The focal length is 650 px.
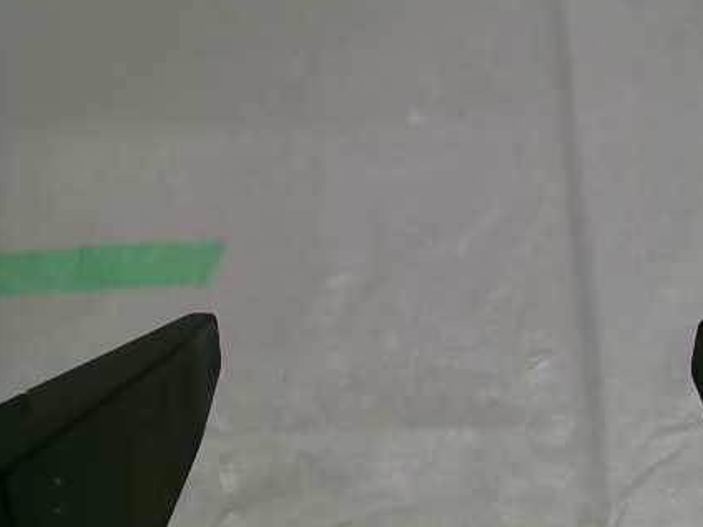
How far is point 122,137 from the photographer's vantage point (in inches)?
11.64

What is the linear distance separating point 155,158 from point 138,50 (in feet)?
0.17

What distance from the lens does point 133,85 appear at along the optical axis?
11.68 inches

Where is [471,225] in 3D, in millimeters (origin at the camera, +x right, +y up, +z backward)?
(55, 17, -290)

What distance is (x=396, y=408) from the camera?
0.29 meters

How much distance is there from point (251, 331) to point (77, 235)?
0.09 metres

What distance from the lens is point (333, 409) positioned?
0.940 feet

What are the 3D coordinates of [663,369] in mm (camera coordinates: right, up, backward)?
(142, -48, -284)

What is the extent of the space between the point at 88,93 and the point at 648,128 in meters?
0.26

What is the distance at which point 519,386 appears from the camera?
11.23 inches

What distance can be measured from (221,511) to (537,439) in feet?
0.46

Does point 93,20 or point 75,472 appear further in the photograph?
point 93,20

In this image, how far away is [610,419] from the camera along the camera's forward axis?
0.931 feet

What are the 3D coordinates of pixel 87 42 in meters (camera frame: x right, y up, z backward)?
(-0.120, 0.101, -0.298)

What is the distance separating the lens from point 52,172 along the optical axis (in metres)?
0.30

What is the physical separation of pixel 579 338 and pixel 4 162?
0.27 metres

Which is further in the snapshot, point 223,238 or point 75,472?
point 223,238

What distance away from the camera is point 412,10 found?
29.5cm

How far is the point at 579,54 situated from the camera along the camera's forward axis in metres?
0.29

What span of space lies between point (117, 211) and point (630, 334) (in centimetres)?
23.7
